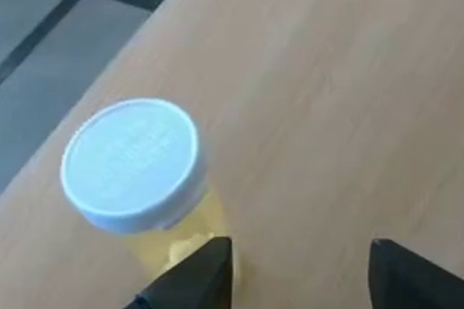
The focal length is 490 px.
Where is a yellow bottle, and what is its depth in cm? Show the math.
Position in the image: (134, 181)
Endpoints: (88, 217), (202, 149)
Span in pixels = √((202 - 88)² + (217 - 149)²) = 133 px
Actual span ≈ 2.3 cm
Distance = focal length · actual span / span in pixels = 490 · 2.3 / 133 = 8.5 cm
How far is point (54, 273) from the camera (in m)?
0.146
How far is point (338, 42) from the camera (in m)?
0.179
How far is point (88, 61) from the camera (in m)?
1.561
